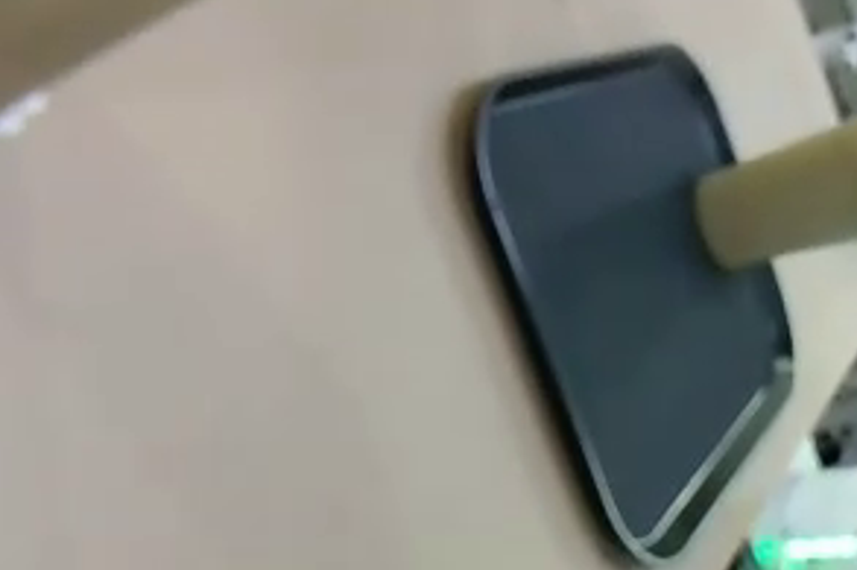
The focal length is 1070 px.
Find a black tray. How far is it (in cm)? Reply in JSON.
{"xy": [659, 349], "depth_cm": 61.4}
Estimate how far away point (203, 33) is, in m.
0.352
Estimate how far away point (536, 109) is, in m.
0.548
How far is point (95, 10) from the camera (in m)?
0.208
